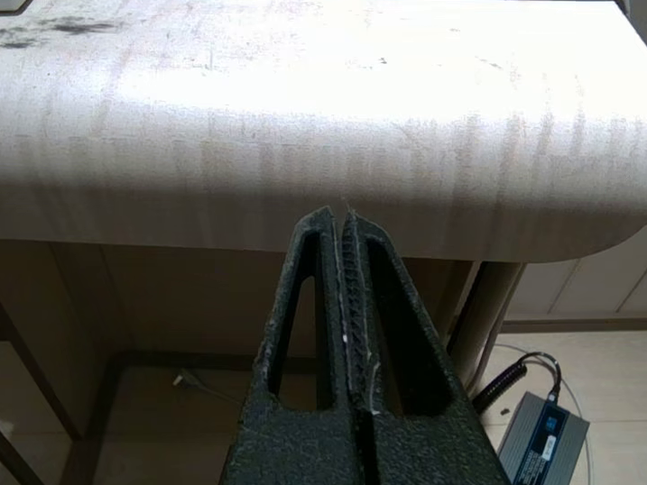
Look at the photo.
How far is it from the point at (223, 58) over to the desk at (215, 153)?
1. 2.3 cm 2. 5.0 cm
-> 2.
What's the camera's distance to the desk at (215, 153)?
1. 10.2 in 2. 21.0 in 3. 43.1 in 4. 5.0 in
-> 1.
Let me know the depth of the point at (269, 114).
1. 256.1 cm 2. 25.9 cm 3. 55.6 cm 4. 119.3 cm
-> 2.
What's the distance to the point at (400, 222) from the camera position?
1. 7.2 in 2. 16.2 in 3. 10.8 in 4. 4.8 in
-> 3.
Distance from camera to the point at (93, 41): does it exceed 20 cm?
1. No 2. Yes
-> 2.
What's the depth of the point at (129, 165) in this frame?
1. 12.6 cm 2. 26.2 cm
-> 2.
